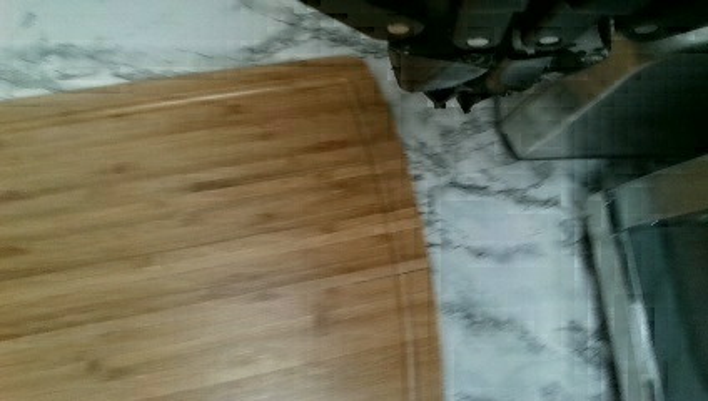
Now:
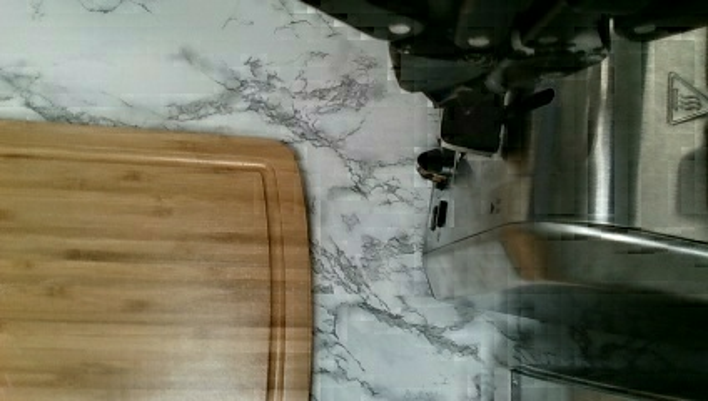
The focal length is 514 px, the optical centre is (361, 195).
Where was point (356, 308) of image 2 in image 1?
[447, 187]
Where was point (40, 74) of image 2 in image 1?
[119, 45]
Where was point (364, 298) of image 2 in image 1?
[451, 178]
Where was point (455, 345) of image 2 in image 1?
[538, 200]
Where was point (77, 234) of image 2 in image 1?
[199, 168]
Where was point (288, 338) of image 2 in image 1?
[400, 218]
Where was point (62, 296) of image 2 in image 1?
[201, 222]
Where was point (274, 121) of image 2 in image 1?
[337, 44]
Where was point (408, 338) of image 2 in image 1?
[497, 203]
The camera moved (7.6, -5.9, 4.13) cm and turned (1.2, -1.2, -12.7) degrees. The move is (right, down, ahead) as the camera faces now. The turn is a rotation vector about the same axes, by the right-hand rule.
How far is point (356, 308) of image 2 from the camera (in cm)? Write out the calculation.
Same point in image 1: (447, 187)
Lens distortion: small
Corrected for the turn = (447, 187) rotated by (-1.2, 1.2, 12.7) degrees = (457, 218)
Shift in x = 457 − 356 = 101 px
Pixels from centre = 457 − 361 = 96 px
Depth = (focal length × move right − pixels from centre × move ahead) ÷ shift = (514 × 7.6 − 96 × 4.13) ÷ 101 = (3906.4 − 396.48) ÷ 101 = 3509.92 ÷ 101 = 34.8 cm
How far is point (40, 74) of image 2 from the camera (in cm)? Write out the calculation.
Same point in image 1: (119, 45)
Lens distortion: small
Corrected for the turn = (119, 45) rotated by (-1.2, 1.2, 12.7) degrees = (170, 10)
Shift in x = 170 − 40 = 130 px
Pixels from centre = 170 − 361 = -191 px
Depth = (focal length × move right − pixels from centre × move ahead) ÷ shift = (514 × 7.6 − (-191) × 4.13) ÷ 130 = (3906.4 − (-788.83)) ÷ 130 = 4695.23 ÷ 130 = 36.1 cm
